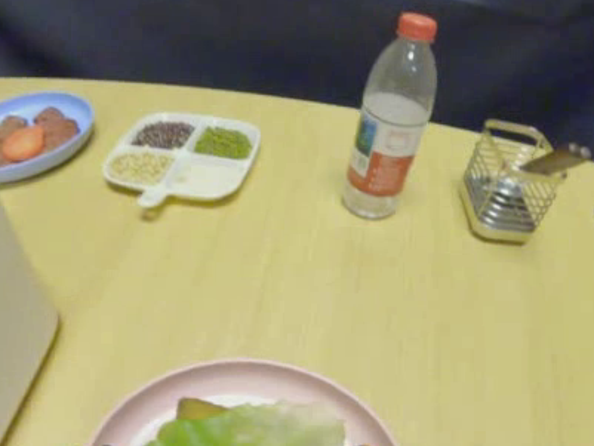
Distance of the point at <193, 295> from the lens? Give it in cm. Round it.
40
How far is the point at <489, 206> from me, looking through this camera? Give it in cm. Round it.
47
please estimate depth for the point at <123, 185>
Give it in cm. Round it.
47
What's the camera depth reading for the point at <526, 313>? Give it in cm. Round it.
41
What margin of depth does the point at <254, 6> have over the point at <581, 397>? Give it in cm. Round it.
35
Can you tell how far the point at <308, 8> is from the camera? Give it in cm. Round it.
69
